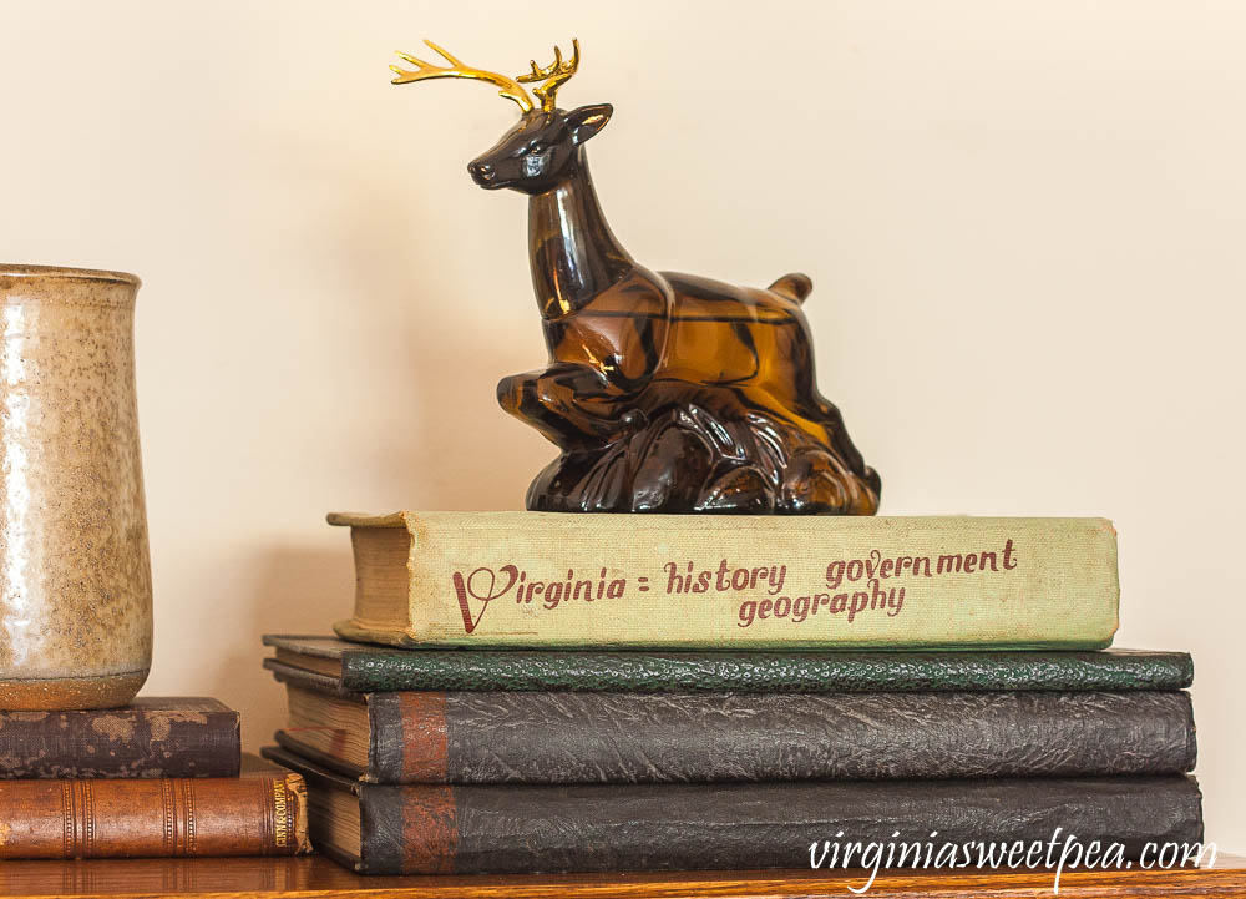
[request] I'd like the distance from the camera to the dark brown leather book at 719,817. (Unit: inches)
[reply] 28.4
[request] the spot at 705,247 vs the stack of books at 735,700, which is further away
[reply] spot at 705,247
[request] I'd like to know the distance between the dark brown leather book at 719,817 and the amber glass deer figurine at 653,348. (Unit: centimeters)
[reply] 17.0
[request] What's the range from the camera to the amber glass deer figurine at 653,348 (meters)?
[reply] 0.799
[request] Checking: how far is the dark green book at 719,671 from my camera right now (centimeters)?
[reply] 73.1
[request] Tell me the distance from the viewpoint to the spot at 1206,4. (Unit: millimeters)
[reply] 1015
